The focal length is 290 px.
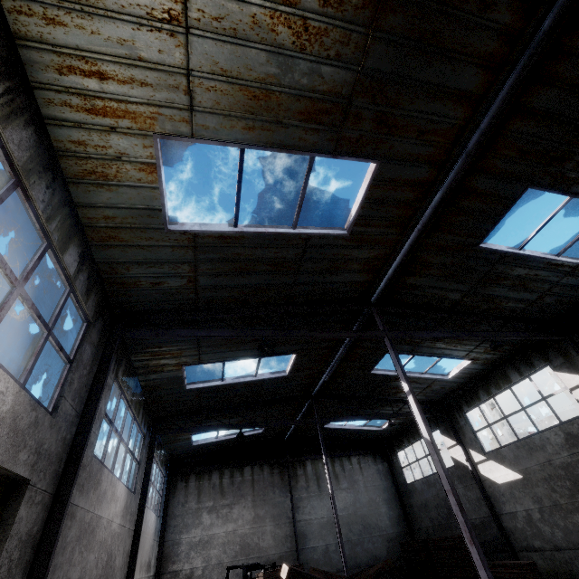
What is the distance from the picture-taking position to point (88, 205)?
5520 millimetres

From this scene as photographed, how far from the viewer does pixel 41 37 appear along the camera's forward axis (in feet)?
12.4

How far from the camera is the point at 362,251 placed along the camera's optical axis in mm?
8250

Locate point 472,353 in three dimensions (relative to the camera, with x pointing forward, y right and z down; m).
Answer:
(13.23, 8.37, 2.91)

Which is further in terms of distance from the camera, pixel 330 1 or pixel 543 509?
pixel 543 509

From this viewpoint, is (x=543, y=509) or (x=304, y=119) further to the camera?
(x=543, y=509)

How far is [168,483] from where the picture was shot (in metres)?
18.5

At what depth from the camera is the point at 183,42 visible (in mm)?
4125

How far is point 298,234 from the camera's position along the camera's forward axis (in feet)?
23.8

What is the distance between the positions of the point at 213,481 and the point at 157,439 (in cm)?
684

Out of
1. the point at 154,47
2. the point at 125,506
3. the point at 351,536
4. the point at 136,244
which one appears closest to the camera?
the point at 154,47

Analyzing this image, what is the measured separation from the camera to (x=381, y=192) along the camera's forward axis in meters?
6.88

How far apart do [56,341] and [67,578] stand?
490 centimetres

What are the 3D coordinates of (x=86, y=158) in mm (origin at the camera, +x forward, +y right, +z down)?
(4926, -3456, -2224)

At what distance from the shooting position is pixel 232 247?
7.07 m

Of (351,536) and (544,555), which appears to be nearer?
(544,555)

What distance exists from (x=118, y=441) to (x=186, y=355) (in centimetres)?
316

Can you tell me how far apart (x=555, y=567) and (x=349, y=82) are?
727 inches

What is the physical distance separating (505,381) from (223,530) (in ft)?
59.0

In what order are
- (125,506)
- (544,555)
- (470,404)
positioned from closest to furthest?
(125,506)
(544,555)
(470,404)

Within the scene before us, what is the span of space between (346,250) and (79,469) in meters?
7.63

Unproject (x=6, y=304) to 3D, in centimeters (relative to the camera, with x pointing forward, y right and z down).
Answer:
(388, -379, 20)

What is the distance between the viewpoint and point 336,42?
454cm
